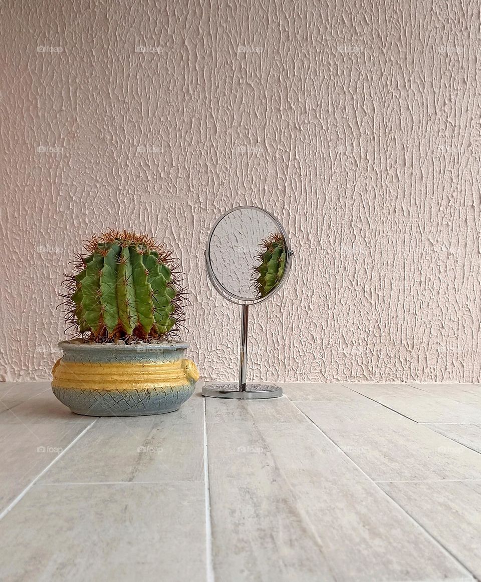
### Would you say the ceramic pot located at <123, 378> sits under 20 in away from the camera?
nope

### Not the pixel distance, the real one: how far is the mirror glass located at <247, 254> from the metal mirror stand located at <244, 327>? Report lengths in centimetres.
~12.5 cm

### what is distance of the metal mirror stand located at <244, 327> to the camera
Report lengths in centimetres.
~150.9 cm

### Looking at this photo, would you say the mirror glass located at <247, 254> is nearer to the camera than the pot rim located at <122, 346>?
nope

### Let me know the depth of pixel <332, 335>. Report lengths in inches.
~64.4 in

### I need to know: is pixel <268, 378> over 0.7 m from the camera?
yep

